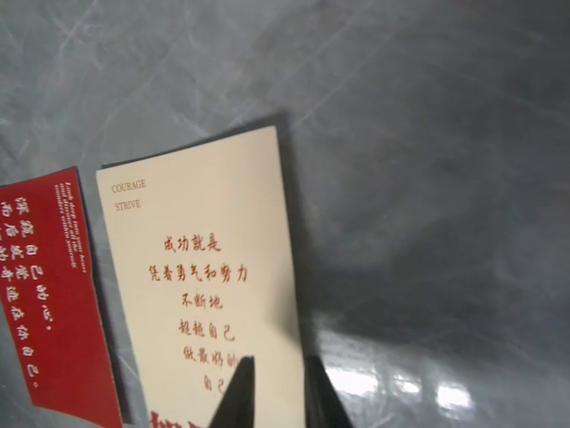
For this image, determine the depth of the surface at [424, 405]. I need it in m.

0.106 m

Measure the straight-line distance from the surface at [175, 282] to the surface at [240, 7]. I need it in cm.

11.1 cm

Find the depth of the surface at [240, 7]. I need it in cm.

10.4 cm

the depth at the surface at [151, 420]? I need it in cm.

15.1 cm

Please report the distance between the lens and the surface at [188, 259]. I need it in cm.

12.7 cm

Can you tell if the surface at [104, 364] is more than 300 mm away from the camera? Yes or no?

no

